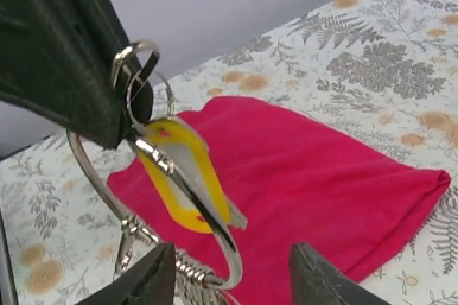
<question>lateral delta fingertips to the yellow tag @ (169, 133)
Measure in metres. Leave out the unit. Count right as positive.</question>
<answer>-0.018</answer>
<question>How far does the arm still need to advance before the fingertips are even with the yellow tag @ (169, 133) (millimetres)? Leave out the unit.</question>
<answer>15</answer>
